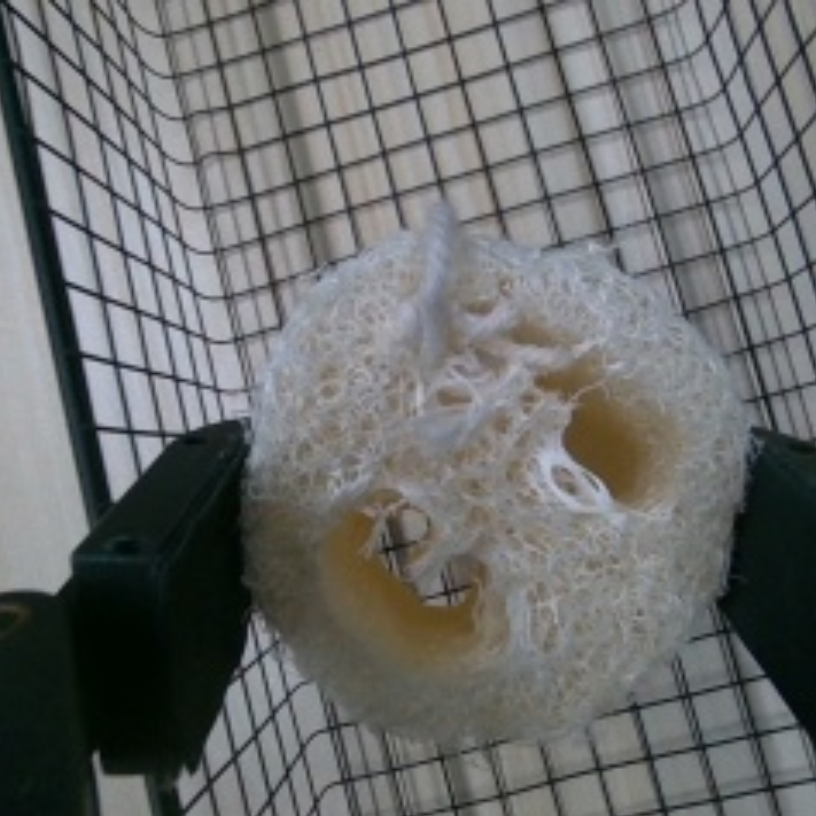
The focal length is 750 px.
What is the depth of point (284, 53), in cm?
20.9
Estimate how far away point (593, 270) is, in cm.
8.5
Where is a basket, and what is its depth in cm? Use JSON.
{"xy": [714, 139], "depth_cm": 19.5}
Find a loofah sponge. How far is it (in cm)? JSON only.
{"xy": [497, 469], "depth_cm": 8.1}
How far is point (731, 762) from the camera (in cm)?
18.5
